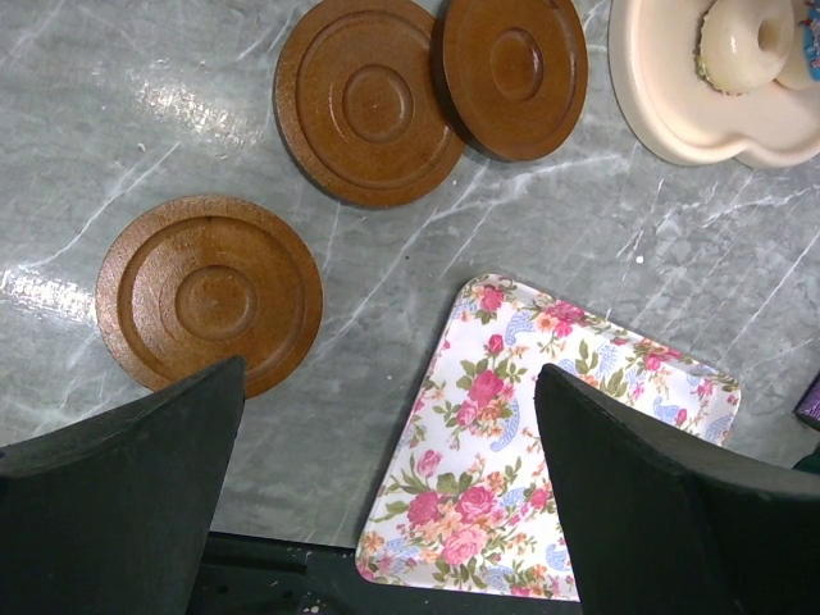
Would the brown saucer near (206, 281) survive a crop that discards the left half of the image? no
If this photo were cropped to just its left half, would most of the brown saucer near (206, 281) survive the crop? yes
